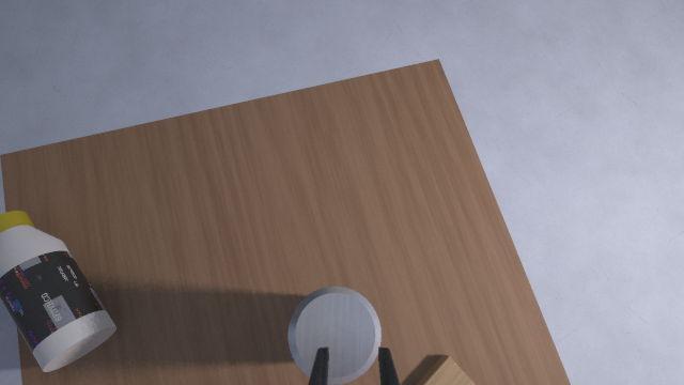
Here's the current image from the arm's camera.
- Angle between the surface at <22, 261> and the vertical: 75 degrees
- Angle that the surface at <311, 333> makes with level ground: 0 degrees
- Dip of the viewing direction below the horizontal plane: 73 degrees
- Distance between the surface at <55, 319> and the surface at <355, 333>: 0.22 meters
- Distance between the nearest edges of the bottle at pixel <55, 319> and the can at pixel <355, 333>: 0.14 meters
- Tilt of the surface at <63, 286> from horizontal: 45 degrees
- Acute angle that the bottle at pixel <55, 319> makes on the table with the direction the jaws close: 53 degrees
